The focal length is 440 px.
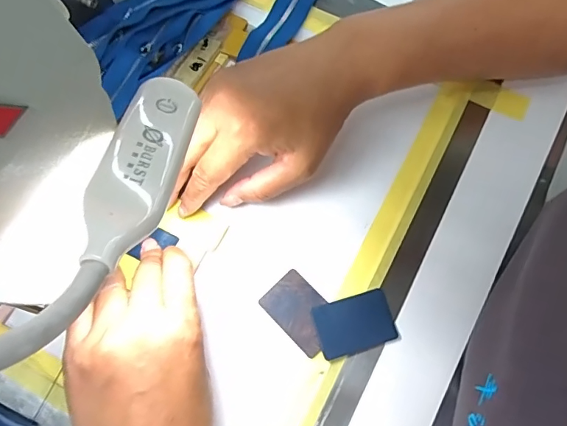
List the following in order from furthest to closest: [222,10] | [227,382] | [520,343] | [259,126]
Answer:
1. [222,10]
2. [227,382]
3. [259,126]
4. [520,343]

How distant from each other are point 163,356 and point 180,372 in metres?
0.012

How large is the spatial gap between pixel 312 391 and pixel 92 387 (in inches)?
5.25

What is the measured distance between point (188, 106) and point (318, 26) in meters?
0.223

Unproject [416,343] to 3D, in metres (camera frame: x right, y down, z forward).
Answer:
(0.087, 0.086, 0.291)

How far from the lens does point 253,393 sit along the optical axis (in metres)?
0.282

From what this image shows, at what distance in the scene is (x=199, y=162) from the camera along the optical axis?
0.906ft

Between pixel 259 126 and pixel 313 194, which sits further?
pixel 313 194

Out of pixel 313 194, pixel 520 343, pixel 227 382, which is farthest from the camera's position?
pixel 313 194

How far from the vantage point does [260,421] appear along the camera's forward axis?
10.85 inches

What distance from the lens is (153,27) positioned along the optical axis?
347mm

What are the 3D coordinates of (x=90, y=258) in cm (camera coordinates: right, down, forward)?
(-6.1, 1.4, 13.9)

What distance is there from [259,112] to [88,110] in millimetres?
110

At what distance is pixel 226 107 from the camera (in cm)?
25.7

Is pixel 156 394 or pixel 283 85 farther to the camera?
pixel 283 85

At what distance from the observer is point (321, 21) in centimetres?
38.2

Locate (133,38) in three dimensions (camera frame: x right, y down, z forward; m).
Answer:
(-0.117, -0.136, 0.345)

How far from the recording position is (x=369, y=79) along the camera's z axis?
0.282 m

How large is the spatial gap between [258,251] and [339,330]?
0.078m

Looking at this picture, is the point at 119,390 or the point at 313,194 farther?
the point at 313,194

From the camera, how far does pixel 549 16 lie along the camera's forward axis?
0.291 meters

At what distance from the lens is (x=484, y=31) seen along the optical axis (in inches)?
11.29

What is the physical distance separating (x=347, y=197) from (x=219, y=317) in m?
0.127
